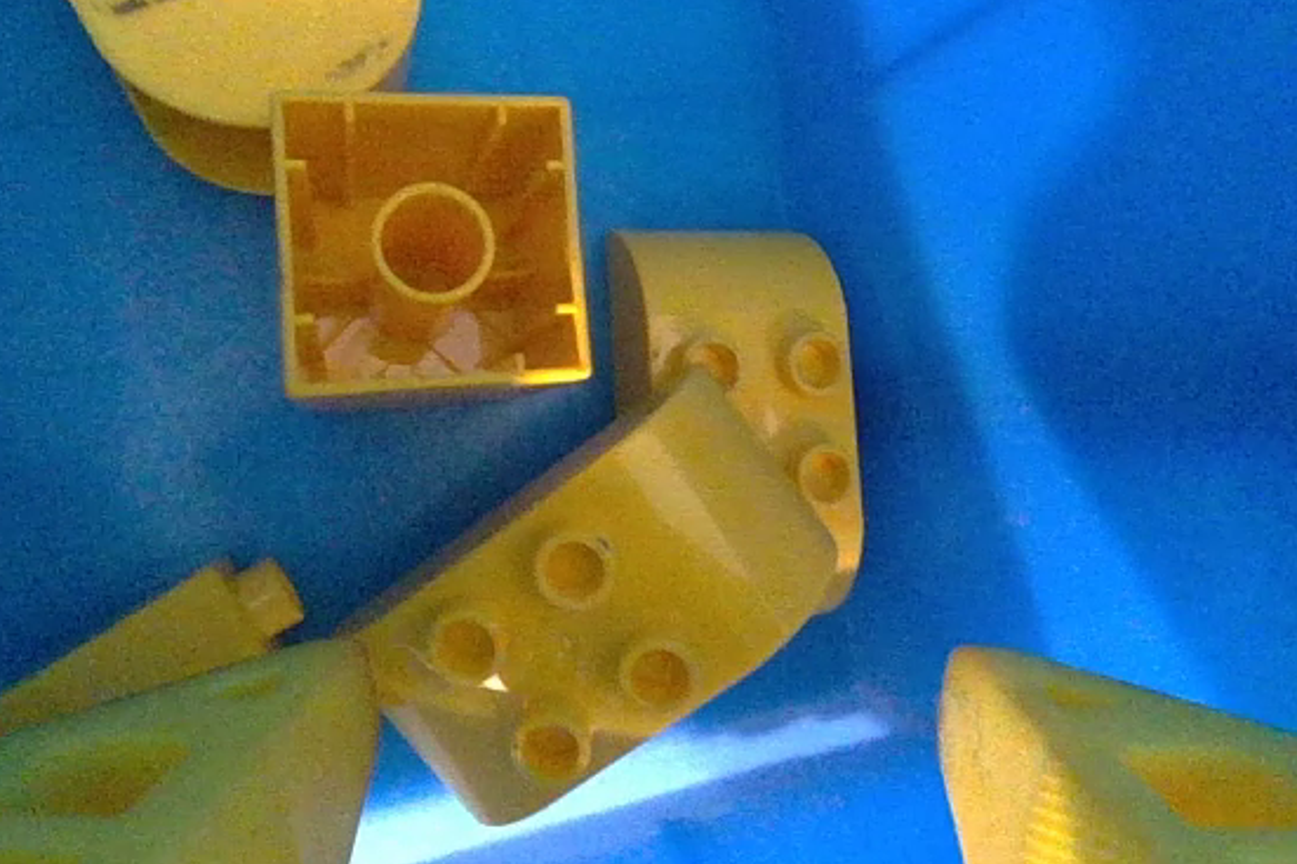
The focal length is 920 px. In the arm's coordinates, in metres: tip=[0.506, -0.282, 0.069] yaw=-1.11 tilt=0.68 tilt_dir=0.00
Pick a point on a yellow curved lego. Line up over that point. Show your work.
Yellow curved lego: at (740, 307)
Going straight down, the gripper lands at: (547, 623)
Error right in the image: about 0.024 m
Error up in the image: about 0.046 m
Image right, in the arm's axes = (cos(yaw), sin(yaw)) = (cos(-1.11), sin(-1.11)) = (0.445, -0.896)
Image up, in the arm's axes = (-sin(yaw), cos(yaw)) = (0.896, 0.445)
Move = error right * image right + error up * image up = 0.024 * (0.445, -0.896) + 0.046 * (0.896, 0.445) = (0.052, -0.001) m
Goal = tip + move = (0.506, -0.282) + (0.052, -0.001) = (0.558, -0.283) m
Length of the move = sqrt(0.052^2 + (-0.001)^2) = 0.052 m
Lined up already (within 0.02 m)? 0.052 >= 0.02, so no
